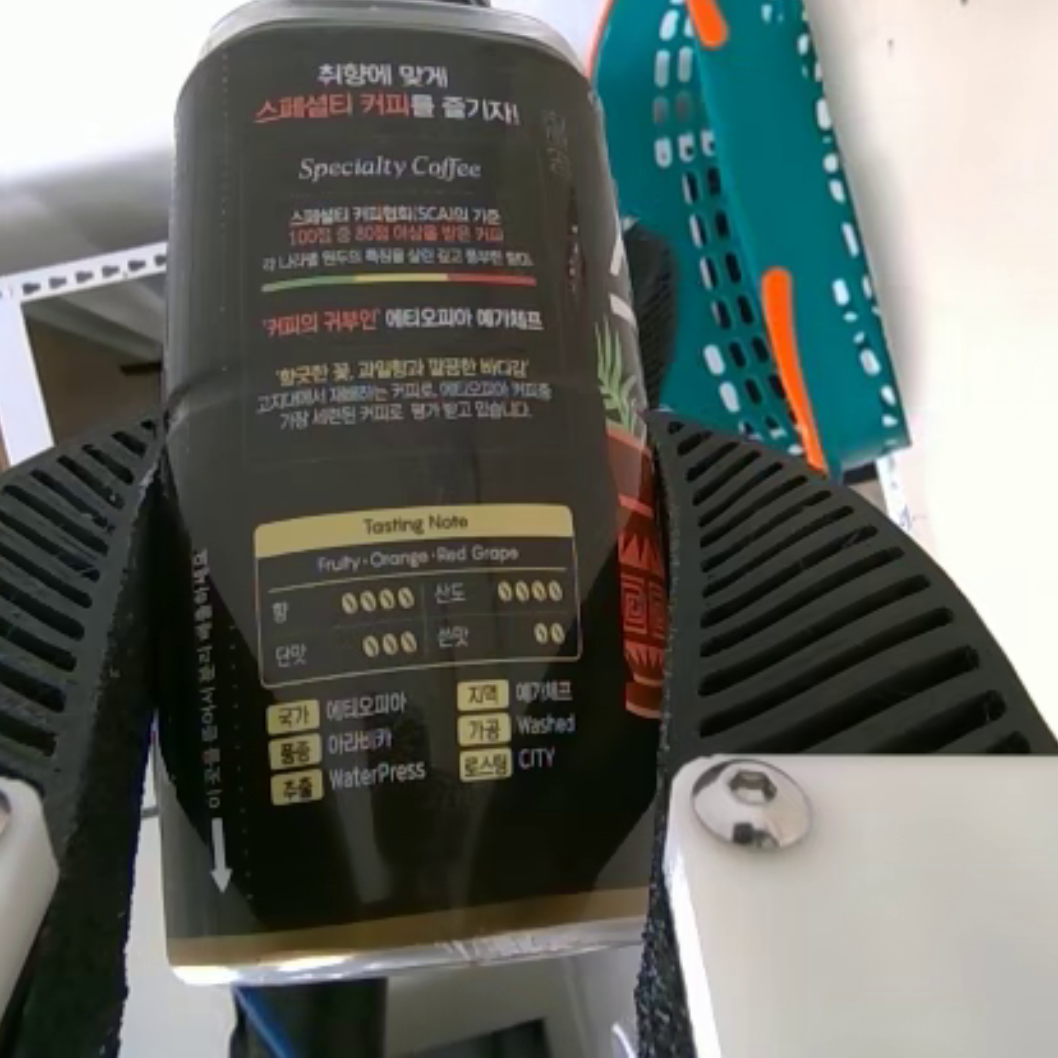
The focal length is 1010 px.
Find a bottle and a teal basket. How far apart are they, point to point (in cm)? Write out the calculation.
Bottle: pixel (410, 471), depth ≈ 9.7 cm
Teal basket: pixel (780, 213), depth ≈ 53.2 cm
Difference across the image ≈ 20.2 cm
Depth difference = 53.2 - 9.7 = 43.5 cm
Distance = √(difference across the image² + depth difference²) = √(20.2² + 43.5²) = 48.0 cm
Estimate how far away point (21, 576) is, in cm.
9.1
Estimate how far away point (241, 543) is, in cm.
9.6
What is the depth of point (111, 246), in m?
1.40
